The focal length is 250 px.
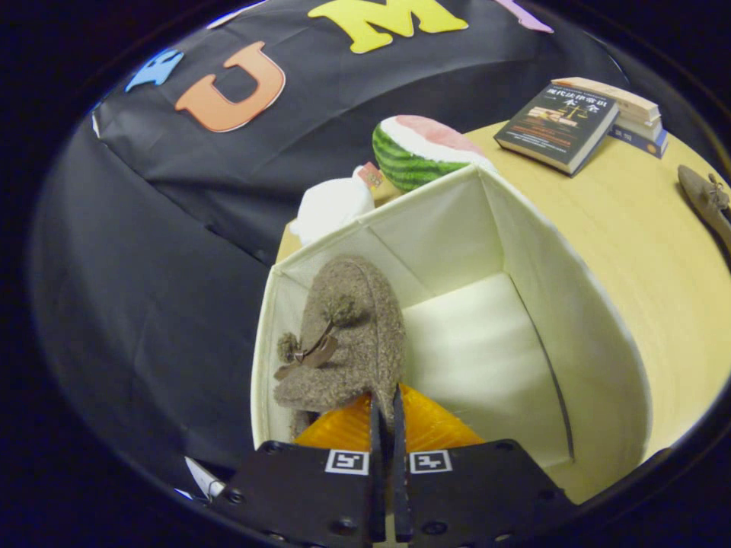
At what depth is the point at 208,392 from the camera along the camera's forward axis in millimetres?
584

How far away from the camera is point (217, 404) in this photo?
59.0 centimetres

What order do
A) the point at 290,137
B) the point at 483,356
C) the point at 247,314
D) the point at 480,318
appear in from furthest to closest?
the point at 247,314, the point at 290,137, the point at 480,318, the point at 483,356

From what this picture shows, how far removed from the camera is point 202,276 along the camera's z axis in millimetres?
693

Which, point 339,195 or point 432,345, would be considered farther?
point 339,195

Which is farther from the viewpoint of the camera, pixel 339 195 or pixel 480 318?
pixel 339 195

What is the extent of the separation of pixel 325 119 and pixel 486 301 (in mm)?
627

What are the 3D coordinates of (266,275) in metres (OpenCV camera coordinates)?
(-0.392, 0.004, 0.910)

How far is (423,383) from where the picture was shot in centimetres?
22.2

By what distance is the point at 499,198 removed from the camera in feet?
0.45

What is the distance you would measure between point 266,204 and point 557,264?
0.79 meters

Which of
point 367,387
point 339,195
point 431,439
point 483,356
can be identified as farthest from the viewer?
point 339,195

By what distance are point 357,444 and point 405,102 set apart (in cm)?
71.7

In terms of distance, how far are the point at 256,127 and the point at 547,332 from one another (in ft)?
2.59

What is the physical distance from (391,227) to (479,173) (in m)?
0.08

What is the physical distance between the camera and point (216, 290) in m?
0.73

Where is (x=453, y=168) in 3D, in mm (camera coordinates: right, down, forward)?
(106, -154, 268)

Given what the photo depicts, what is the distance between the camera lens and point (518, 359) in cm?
17.8

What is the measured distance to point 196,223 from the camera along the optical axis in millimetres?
698

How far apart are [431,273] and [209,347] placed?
2.529ft

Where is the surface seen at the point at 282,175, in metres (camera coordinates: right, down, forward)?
(-0.255, -0.333, 0.645)

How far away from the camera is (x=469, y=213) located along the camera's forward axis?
0.17 meters

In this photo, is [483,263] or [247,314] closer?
[483,263]
